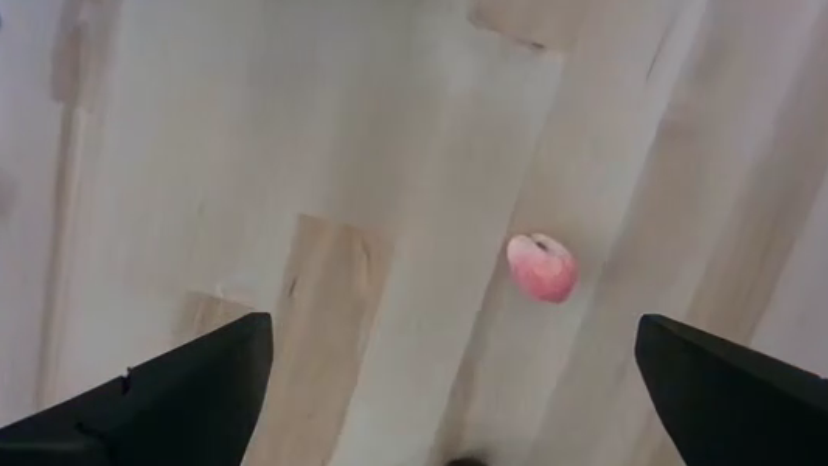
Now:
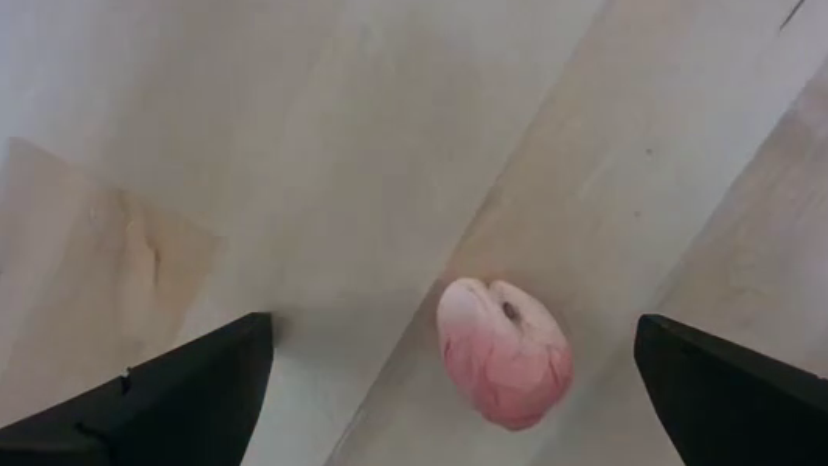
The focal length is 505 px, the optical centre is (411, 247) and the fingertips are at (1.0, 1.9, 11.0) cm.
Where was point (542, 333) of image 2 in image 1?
[558, 251]
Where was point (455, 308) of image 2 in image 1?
[515, 250]
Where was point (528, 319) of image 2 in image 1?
[550, 247]
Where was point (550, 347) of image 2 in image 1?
[563, 257]
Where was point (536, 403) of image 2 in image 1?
[562, 283]
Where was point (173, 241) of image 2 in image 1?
[374, 246]
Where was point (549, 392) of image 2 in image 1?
[567, 277]
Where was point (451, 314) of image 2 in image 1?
[514, 254]
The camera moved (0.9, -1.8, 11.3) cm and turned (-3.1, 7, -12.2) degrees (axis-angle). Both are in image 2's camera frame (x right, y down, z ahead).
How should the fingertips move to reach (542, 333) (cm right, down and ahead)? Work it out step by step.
Same point in image 1: (558, 251)
Lens distortion: small
Corrected for the turn = (558, 251) rotated by (3.1, -7, 12.2) degrees = (492, 248)
Shift in y = 248 - 333 = -85 px
Pixels from centre = 248 - 247 = 1 px
Depth = (focal length * move down - pixels from centre * move ahead) / shift = (505 * (-1.8) - 1 * 11.3) / (-85) = (-909 - 11.3) / (-85) = -920.3 / (-85) = 10.8 cm
Right of the camera = (x - centre x) * depth / focal length = (542 - 411) * 10.8 / 505 = 2.8 cm
Down from the camera = (y - centre y) * depth / focal length = (333 - 247) * 10.8 / 505 = 1.8 cm
Offset = (right, down, depth) - fingertips = (2.8, 1.8, 10.8) - (1.0, 1.9, 11.0) = (1.8, -0.1, -0.2) cm
Between the fingers? yes
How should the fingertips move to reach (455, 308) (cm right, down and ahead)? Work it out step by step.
Same point in image 1: (515, 250)
Lens distortion: small
Corrected for the turn = (515, 250) rotated by (3.1, -7, 12.2) degrees = (452, 238)
Shift in y = 238 - 308 = -70 px
Pixels from centre = 238 - 247 = -9 px
Depth = (focal length * move down - pixels from centre * move ahead) / shift = (505 * (-1.8) - (-9) * 11.3) / (-70) = (-909 - (-101.7)) / (-70) = -807.3 / (-70) = 11.5 cm
Right of the camera = (x - centre x) * depth / focal length = (455 - 411) * 11.5 / 505 = 1.0 cm
Down from the camera = (y - centre y) * depth / focal length = (308 - 247) * 11.5 / 505 = 1.4 cm
Offset = (right, down, depth) - fingertips = (1.0, 1.4, 11.5) - (1.0, 1.9, 11.0) = (0.0, -0.5, 0.5) cm
Between the fingers? maybe
